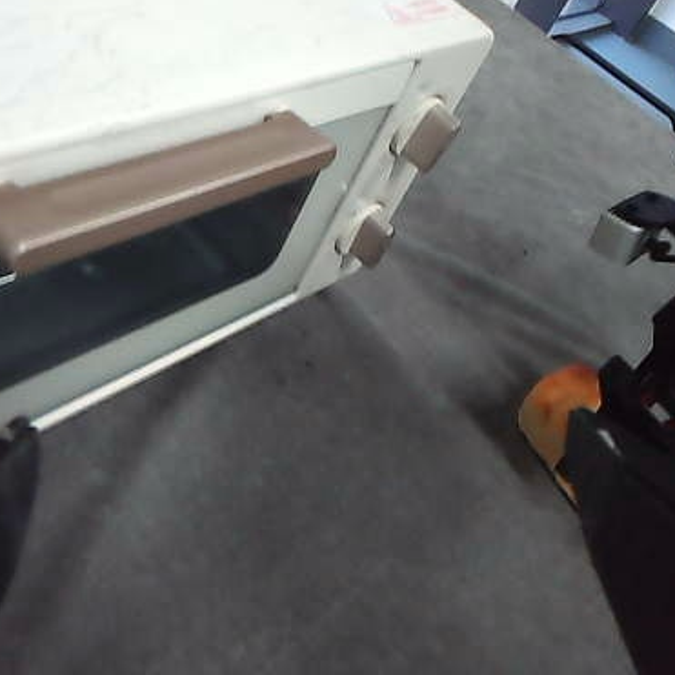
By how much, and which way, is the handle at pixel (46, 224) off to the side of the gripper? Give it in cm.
Something like 7.4 centimetres left.
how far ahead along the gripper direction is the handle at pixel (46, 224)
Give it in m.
0.116 metres from the fingertips.
